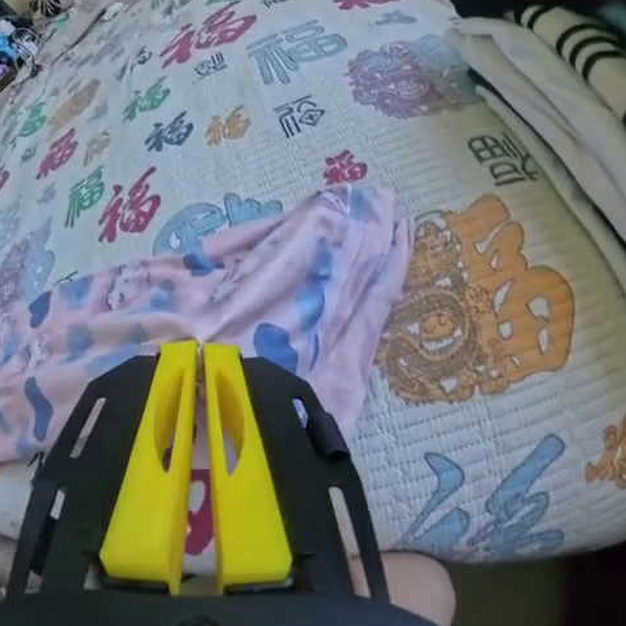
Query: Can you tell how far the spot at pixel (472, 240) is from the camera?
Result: ~30.9 centimeters
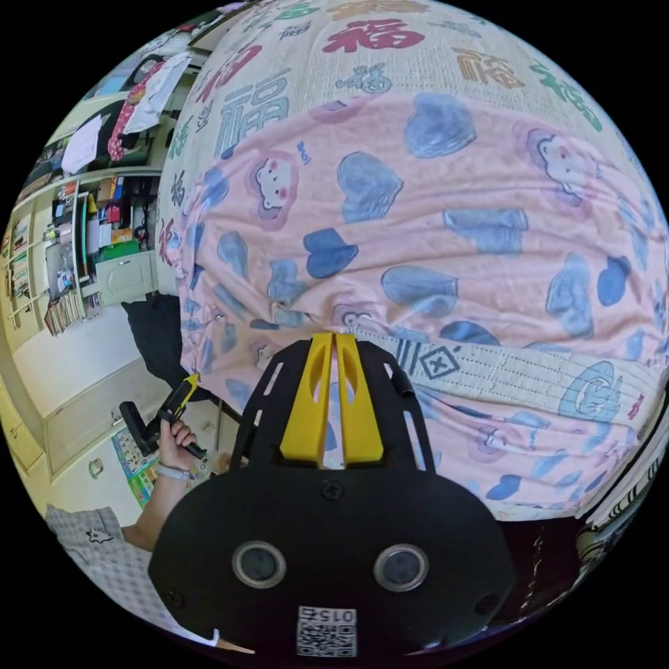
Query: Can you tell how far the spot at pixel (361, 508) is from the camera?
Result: ~4.0 centimeters
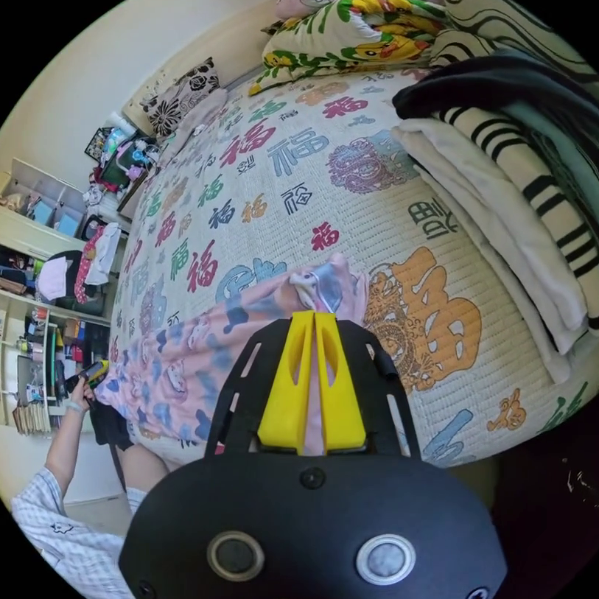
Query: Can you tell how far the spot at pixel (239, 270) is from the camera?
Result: ~37.1 centimeters
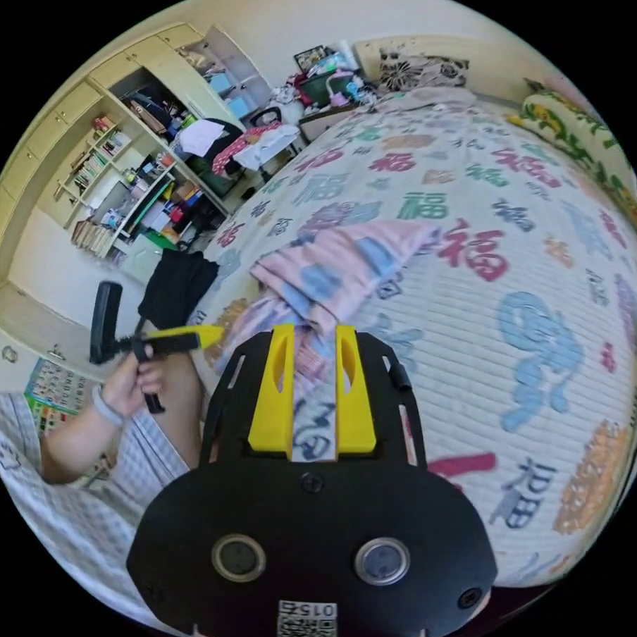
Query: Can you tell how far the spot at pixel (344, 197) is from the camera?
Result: ~40.5 centimeters
